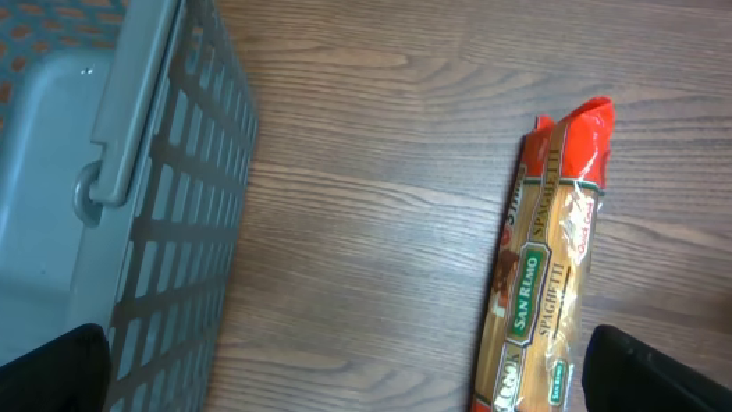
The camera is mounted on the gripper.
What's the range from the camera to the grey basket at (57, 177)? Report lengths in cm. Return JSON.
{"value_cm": 41.9}
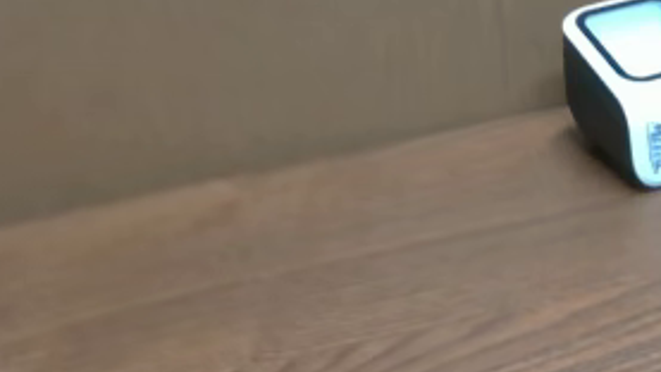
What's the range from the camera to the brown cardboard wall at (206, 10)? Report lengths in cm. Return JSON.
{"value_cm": 59.1}
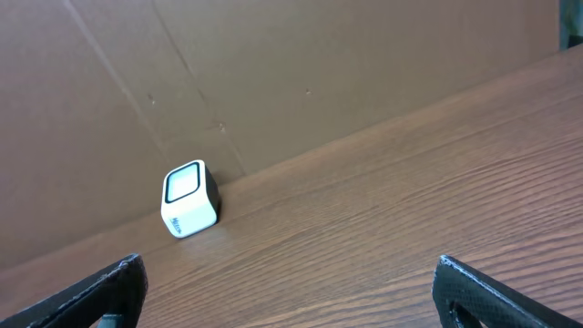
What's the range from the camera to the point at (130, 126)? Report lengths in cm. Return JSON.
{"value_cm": 62.2}
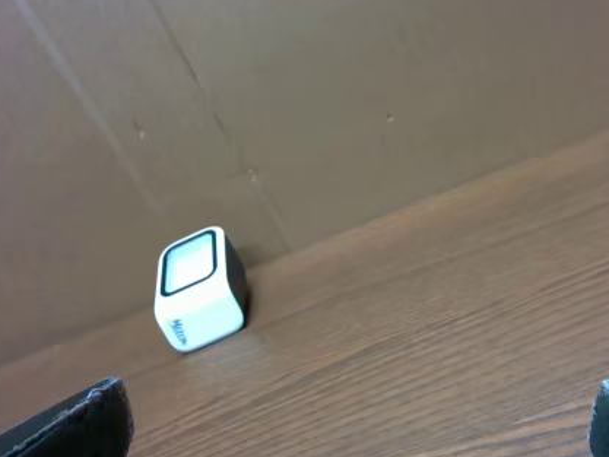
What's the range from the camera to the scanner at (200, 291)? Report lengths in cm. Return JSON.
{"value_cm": 53.1}
